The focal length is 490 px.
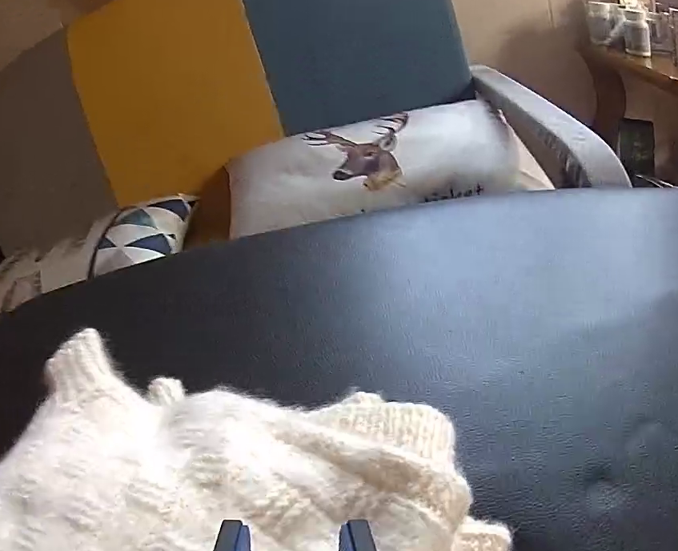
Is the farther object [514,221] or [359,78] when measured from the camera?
[359,78]

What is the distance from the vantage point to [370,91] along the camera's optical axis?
886mm

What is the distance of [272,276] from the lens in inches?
15.88

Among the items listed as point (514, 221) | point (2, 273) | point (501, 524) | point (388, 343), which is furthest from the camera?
point (2, 273)

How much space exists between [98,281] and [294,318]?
0.891ft

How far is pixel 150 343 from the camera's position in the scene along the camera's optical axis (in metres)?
0.36

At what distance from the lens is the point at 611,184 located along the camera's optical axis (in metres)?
0.50

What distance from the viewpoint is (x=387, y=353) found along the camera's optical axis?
0.30 metres

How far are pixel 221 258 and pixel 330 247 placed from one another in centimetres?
10.8

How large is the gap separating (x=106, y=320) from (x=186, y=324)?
0.10m

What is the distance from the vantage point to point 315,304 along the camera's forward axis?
357 mm

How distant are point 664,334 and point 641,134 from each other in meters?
1.07

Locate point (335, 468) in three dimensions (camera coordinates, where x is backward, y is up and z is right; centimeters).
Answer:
(-16.9, -7.0, -0.1)

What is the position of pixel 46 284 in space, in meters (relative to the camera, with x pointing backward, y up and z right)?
(-0.758, 0.009, -0.507)

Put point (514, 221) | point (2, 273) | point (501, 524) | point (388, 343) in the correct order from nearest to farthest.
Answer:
point (501, 524), point (388, 343), point (514, 221), point (2, 273)

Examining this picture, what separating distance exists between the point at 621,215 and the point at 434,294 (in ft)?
0.66

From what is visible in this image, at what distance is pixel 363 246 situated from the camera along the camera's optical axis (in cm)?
41.0

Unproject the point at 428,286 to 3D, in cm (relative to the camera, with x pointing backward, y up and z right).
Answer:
(-34.5, -0.6, 6.3)

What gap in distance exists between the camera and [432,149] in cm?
73.6

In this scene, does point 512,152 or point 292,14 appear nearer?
point 512,152

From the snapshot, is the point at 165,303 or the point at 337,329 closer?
the point at 337,329

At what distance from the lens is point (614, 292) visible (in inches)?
11.94

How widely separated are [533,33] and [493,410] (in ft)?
3.79
